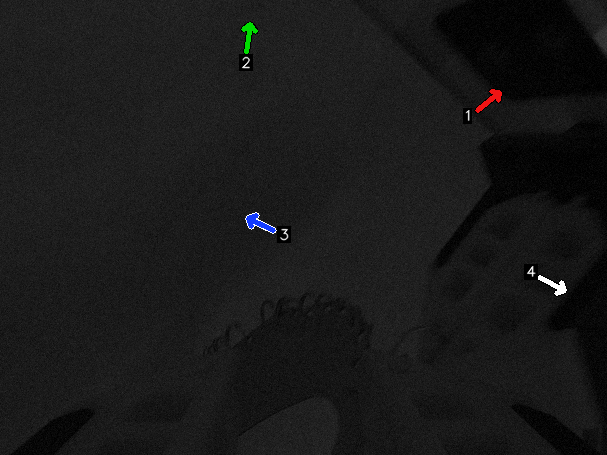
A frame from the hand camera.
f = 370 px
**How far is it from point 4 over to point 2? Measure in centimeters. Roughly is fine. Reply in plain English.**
Looks like 41 centimeters.

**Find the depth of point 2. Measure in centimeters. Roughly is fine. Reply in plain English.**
40 centimeters.

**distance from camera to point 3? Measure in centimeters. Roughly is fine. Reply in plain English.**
28 centimeters.

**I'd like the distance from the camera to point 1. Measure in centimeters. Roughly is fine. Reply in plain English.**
The camera is 12 centimeters from point 1.

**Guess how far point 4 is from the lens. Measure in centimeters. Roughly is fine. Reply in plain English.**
9 centimeters or so.

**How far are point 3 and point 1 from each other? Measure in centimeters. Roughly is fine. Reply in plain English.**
Around 19 centimeters.

